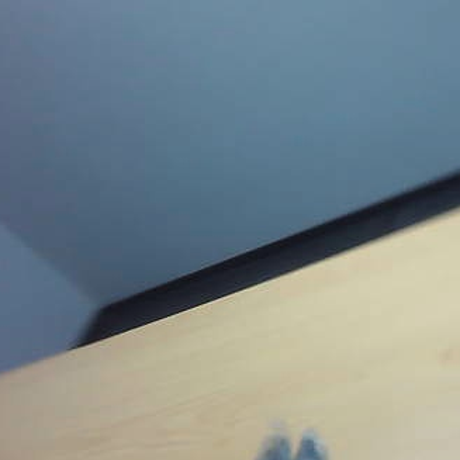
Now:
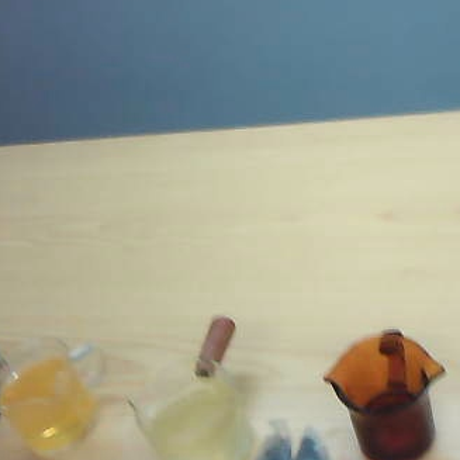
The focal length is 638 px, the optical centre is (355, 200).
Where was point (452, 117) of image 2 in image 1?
out of view
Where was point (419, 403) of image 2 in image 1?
out of view
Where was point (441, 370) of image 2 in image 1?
out of view
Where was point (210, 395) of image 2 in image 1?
out of view
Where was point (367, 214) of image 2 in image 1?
[428, 357]
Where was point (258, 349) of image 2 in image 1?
out of view
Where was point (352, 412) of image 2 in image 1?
out of view
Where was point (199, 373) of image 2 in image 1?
out of view
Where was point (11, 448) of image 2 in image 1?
out of view
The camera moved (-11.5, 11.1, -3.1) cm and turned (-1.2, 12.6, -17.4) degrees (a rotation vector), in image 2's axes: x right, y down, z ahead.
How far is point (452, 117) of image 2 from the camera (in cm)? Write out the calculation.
Match in image 1: out of view, so can't triangulate
Estimated depth ≈ 73.0 cm
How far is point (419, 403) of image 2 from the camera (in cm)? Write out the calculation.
Match in image 1: out of view, so can't triangulate
Estimated depth ≈ 36.4 cm
